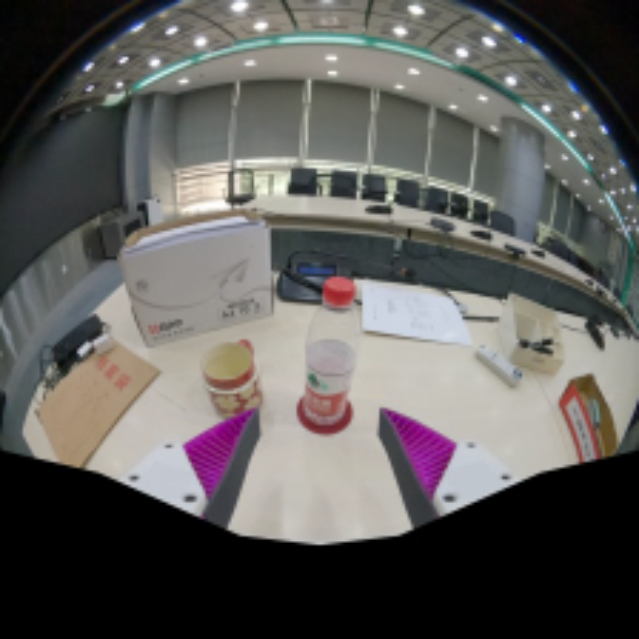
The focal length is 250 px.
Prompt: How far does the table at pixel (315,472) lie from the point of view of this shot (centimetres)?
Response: The depth is 29.7 cm.

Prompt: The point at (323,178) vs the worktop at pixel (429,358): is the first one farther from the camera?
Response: yes

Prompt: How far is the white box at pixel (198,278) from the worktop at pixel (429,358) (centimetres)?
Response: It's about 50.6 cm.

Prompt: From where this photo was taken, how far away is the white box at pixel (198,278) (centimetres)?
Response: Around 43.9 cm.

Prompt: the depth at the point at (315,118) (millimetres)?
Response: That's 3632 mm.

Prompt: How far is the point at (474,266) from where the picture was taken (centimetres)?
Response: About 303.6 cm from the camera.

